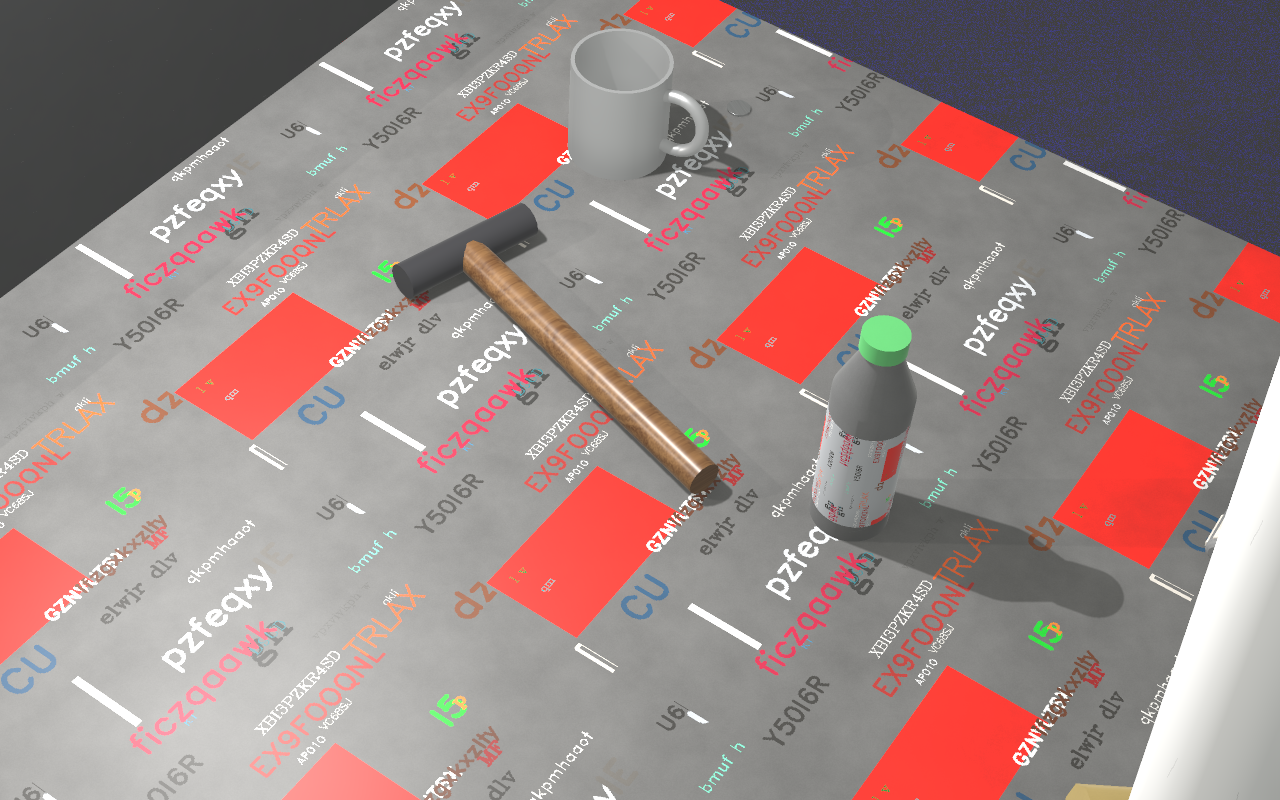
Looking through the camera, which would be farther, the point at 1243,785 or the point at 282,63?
the point at 282,63

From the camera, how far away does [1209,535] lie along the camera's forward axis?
4.201ft

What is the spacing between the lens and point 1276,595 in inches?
29.72

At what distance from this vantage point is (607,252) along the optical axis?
4.732ft

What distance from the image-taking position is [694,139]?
1470mm

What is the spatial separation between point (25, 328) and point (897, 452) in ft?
1.997

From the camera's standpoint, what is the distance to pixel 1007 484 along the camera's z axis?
4.312ft

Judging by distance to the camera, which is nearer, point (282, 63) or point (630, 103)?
point (630, 103)

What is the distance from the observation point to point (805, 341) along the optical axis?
1393 millimetres

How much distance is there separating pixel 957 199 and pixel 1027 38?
52.16 inches

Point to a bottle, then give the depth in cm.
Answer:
(865, 434), 119.6 cm

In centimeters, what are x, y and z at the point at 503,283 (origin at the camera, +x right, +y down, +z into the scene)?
(-9.6, -8.2, 138.1)

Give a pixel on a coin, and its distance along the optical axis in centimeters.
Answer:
(738, 108), 155.7 centimeters

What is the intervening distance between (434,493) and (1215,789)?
23.68 inches

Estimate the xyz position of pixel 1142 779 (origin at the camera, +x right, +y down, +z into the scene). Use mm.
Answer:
(223, 168, 871)

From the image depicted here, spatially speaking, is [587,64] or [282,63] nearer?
[587,64]

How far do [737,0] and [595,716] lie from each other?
1.767m

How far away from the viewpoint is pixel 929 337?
4.600 feet

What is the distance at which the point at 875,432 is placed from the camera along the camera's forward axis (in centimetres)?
119.4
